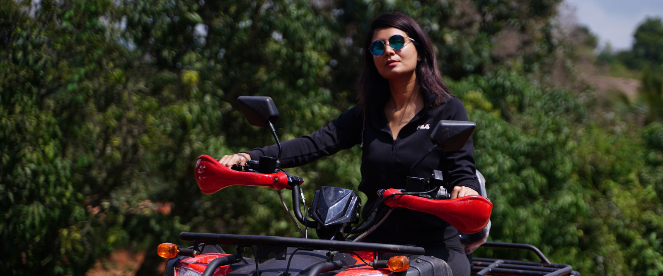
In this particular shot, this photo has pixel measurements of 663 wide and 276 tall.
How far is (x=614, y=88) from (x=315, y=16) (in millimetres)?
11711

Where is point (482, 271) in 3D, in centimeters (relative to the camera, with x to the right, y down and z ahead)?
(85, 75, 323)

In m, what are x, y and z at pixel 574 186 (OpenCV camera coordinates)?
(2.49, 0.49, 5.90)

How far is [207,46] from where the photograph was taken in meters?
5.64

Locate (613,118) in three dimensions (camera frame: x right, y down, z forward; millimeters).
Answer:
(5403, -366, 11086)

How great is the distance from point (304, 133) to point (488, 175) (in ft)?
5.93

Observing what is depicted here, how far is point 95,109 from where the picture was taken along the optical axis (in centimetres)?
502

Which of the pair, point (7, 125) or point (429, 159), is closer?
point (429, 159)

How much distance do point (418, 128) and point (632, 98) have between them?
15.2 meters

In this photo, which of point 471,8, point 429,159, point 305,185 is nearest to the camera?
point 429,159

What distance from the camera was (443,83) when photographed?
2.77 meters

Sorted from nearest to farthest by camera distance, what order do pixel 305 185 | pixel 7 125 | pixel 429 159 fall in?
pixel 429 159 → pixel 7 125 → pixel 305 185

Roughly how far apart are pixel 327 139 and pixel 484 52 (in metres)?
5.17

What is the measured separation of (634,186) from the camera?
21.5 ft

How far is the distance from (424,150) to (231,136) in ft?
11.9

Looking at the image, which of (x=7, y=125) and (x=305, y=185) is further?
(x=305, y=185)

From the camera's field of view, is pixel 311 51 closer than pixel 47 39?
No

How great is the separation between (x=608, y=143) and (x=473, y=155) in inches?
206

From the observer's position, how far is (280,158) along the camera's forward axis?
256 cm

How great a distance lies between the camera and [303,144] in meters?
2.70

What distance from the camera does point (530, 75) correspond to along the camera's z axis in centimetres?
793

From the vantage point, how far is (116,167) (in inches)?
209

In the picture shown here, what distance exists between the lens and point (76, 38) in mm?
4777
